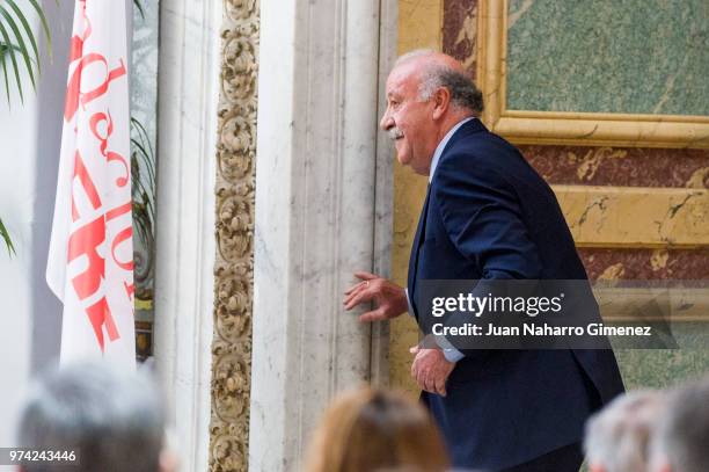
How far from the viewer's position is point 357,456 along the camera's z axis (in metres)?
3.12

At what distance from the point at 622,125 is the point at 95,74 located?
5.75 ft

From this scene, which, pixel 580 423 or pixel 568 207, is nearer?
pixel 580 423

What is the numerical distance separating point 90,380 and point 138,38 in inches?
182

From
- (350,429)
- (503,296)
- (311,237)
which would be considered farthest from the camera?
(311,237)

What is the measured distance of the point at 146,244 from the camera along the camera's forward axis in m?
7.87

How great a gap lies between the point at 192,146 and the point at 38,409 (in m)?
4.24

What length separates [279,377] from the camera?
23.2 ft

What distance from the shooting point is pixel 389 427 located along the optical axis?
3186 mm

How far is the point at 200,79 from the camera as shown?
24.5 ft

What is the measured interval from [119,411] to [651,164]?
15.1ft

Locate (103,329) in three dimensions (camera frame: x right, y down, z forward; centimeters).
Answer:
(-72, 27, 679)

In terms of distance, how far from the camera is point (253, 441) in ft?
23.5

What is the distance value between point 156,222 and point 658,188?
5.36ft

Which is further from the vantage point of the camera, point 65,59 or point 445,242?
point 65,59

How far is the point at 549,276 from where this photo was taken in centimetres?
628

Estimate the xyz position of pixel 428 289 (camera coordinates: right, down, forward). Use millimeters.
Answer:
(195, 141, 6306)

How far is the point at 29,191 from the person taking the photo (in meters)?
7.57

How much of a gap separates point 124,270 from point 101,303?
0.15m

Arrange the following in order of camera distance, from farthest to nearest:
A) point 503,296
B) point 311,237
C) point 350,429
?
point 311,237 → point 503,296 → point 350,429

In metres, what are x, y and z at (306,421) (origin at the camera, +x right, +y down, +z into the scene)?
(-0.14, 0.55, 7.07)

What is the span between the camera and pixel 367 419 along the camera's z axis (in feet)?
10.5

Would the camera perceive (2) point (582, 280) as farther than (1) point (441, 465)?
Yes
